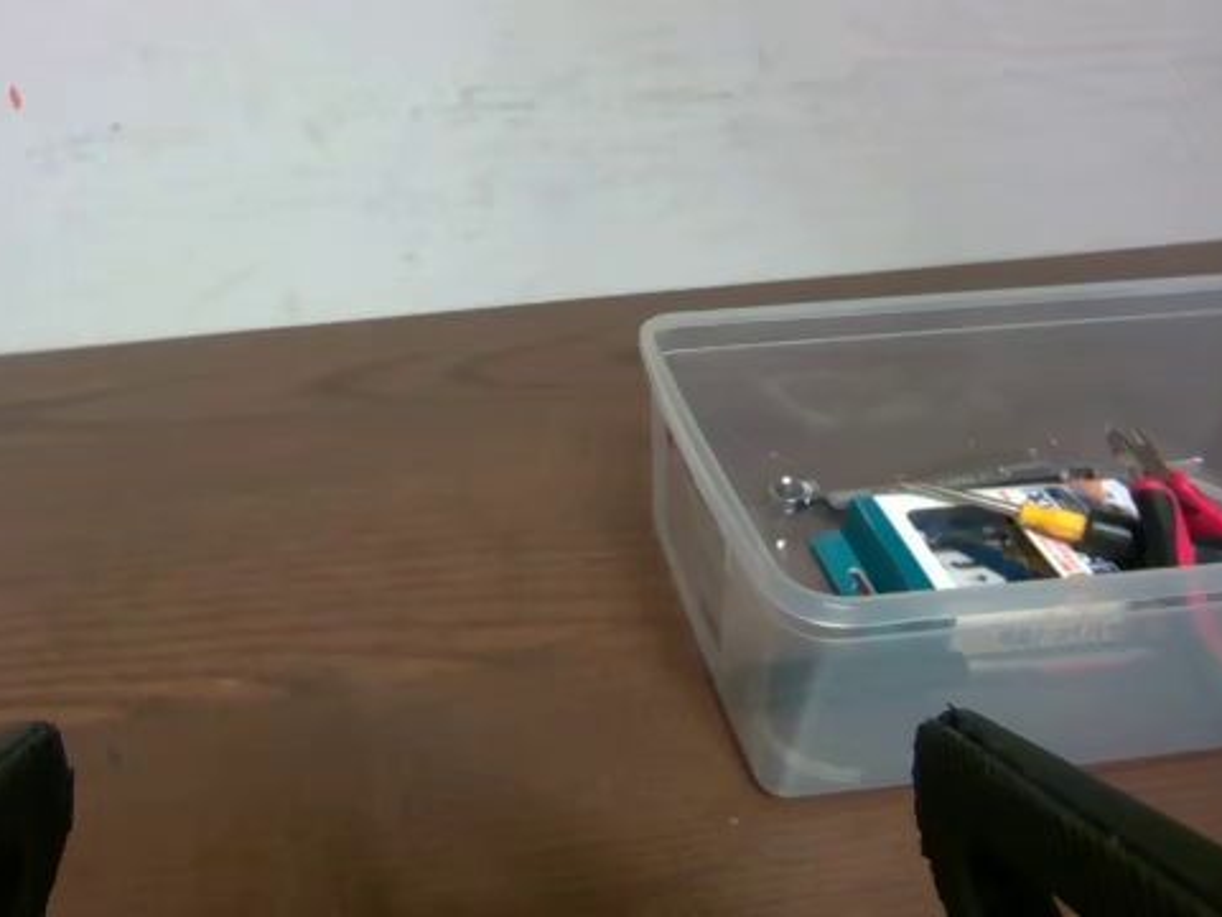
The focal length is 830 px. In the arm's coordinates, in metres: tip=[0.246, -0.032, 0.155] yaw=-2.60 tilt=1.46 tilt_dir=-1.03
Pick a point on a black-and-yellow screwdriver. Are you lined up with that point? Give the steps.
Black-and-yellow screwdriver: pixel (1101, 536)
Going straight down, the gripper lands: below the picture
Error right in the picture ≈ 0.225 m
Error up in the picture ≈ 0.192 m
Picture right, in the arm's axes = (cos(yaw), sin(yaw)) = (cos(-2.60), sin(-2.60)) = (-0.857, -0.516)
Picture up, in the arm's axes = (-sin(yaw), cos(yaw)) = (0.516, -0.857)
Move = error right · picture right + error up · picture up = 0.225 · (-0.857, -0.516) + 0.192 · (0.516, -0.857) = (-0.094, -0.281) m
New position = tip + move = (0.246, -0.032) + (-0.094, -0.281) = (0.152, -0.313) m
Distance to move = √((-0.094)² + (-0.281)²) = 0.296 m
Lined up (within 0.02 m)? 0.296 ≥ 0.02, so no
